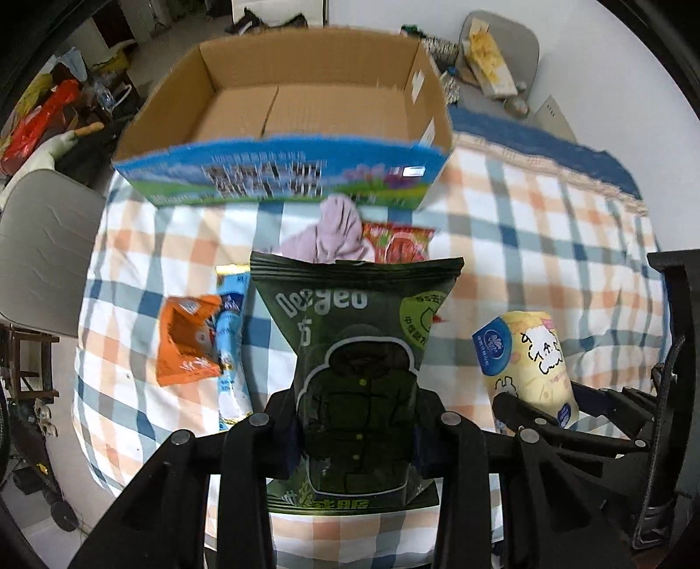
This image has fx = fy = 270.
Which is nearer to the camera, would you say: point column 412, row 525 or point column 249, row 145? Point column 249, row 145.
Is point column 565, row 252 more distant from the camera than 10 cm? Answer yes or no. Yes.
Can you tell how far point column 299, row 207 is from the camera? 27.6 cm.
